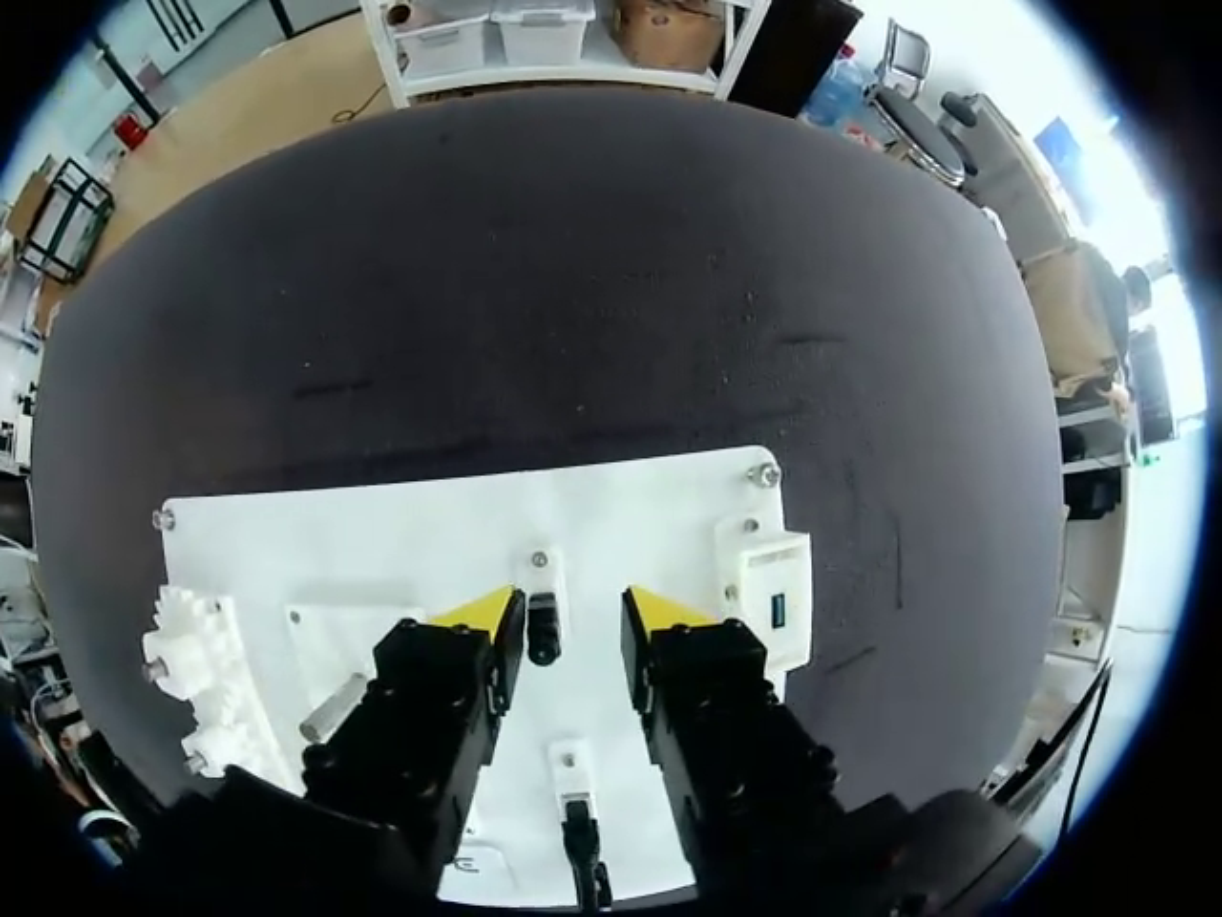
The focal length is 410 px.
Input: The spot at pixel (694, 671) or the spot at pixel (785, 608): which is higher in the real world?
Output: the spot at pixel (694, 671)
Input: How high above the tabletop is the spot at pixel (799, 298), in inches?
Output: about 0.0 inches
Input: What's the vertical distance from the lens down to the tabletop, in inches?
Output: about 5.7 inches
